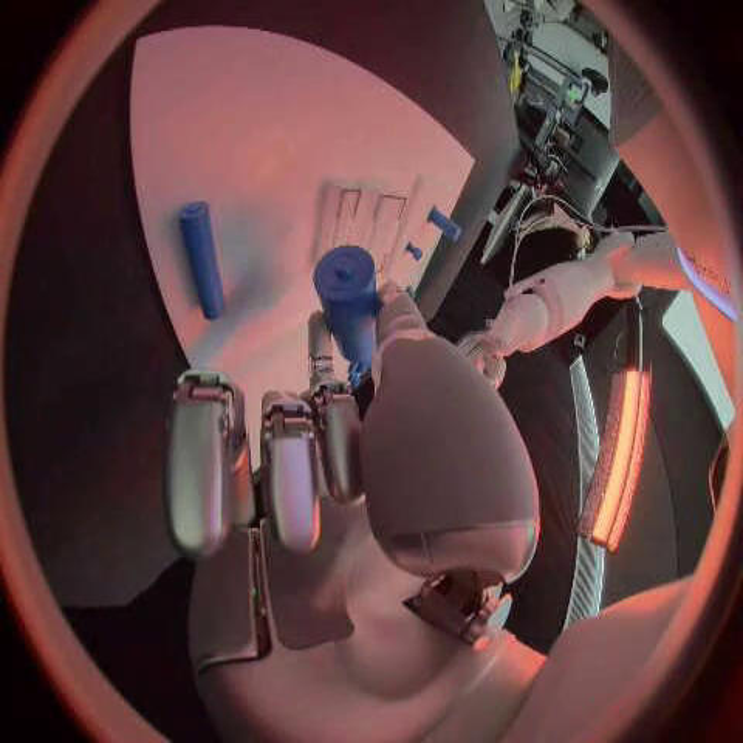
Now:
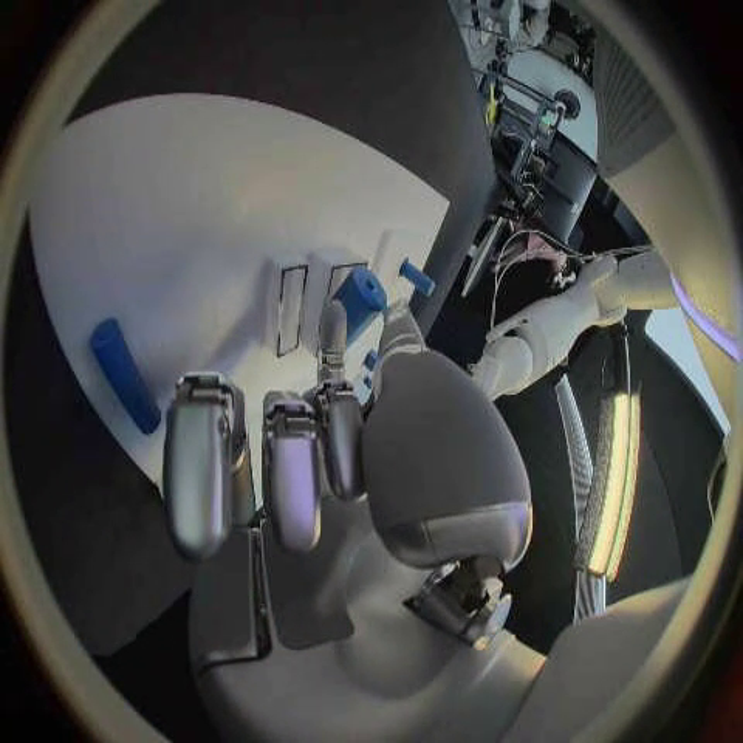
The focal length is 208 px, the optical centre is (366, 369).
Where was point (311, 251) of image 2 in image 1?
[361, 180]
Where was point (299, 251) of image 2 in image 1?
[351, 178]
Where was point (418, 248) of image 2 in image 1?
[446, 197]
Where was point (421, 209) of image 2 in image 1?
[450, 162]
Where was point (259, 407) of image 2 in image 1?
[303, 322]
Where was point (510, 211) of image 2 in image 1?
[532, 178]
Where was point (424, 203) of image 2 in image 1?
[453, 157]
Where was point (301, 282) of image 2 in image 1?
[354, 204]
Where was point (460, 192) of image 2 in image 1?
[485, 152]
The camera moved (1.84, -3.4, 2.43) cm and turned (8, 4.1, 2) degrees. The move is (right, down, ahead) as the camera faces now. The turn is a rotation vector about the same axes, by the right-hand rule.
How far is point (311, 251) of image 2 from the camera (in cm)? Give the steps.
Match in image 1: (361, 180)
Lens distortion: too large to triangulate
Depth: about 12.9 cm
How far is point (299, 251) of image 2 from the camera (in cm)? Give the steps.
Match in image 1: (351, 178)
Lens distortion: too large to triangulate
Depth: about 12.1 cm
